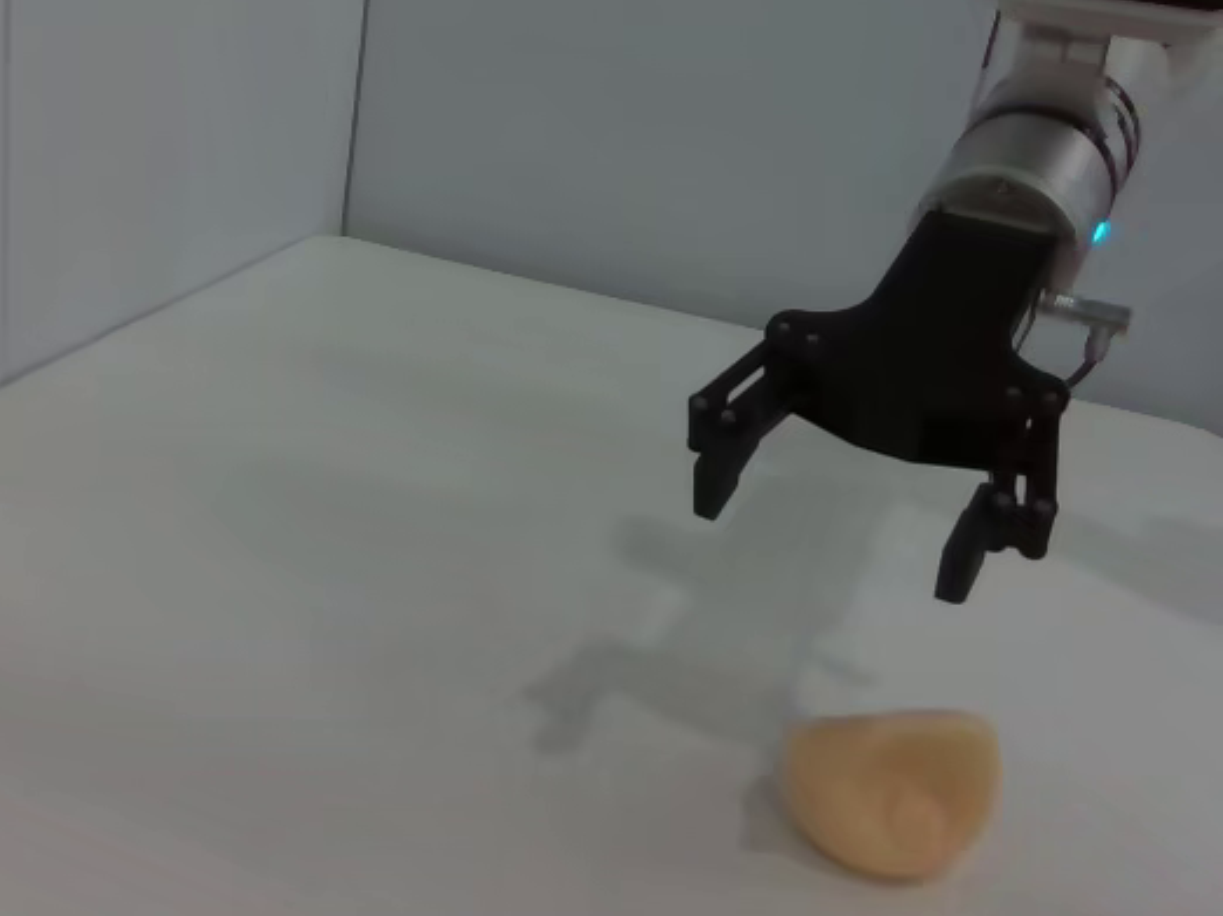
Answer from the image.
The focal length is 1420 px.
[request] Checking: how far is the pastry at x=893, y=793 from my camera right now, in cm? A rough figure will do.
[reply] 43cm
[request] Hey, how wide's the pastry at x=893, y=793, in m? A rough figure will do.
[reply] 0.06m
